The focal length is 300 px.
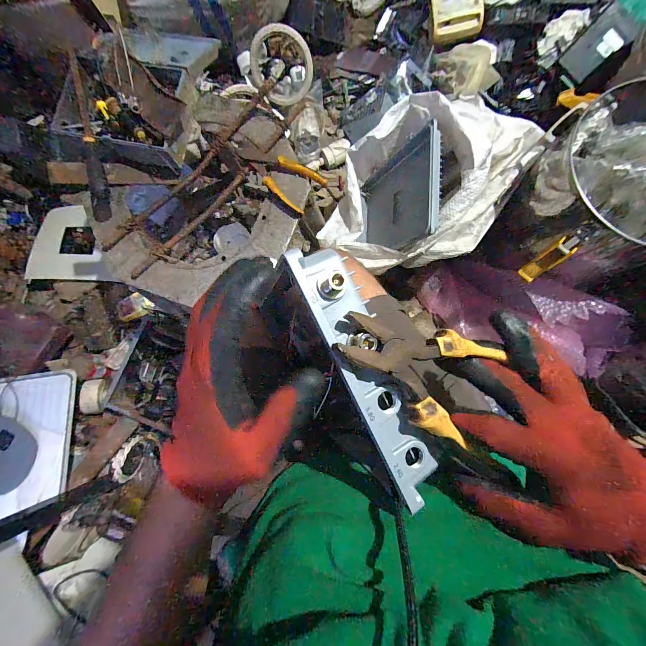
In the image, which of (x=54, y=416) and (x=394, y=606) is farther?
(x=54, y=416)

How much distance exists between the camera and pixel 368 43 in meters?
0.95

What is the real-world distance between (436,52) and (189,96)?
687mm

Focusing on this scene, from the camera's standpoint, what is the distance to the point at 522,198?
64.0 centimetres

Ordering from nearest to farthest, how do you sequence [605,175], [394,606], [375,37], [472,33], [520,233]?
[394,606] < [605,175] < [520,233] < [472,33] < [375,37]

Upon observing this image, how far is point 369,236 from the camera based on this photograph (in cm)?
77.6

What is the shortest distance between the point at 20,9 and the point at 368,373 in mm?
1370

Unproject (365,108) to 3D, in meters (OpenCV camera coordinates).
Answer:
(0.125, -0.623, 0.869)

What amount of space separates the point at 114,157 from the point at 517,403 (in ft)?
2.30

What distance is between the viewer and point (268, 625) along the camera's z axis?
0.631 ft

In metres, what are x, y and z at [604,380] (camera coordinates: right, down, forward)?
(0.676, 0.138, 0.717)

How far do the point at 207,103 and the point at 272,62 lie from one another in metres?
0.48

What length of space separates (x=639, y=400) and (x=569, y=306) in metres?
0.30

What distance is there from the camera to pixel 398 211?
2.227ft

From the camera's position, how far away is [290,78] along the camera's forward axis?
0.89m

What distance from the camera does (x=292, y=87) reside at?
0.89 m

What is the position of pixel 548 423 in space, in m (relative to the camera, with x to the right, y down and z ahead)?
(0.161, 0.072, 0.214)

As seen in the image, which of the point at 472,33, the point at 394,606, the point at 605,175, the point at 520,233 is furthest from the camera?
the point at 472,33

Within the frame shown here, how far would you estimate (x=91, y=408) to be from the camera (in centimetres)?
77.9

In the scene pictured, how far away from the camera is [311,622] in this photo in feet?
0.64

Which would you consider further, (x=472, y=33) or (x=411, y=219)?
(x=472, y=33)

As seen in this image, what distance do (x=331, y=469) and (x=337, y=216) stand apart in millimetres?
624

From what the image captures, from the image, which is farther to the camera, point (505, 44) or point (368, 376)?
point (505, 44)
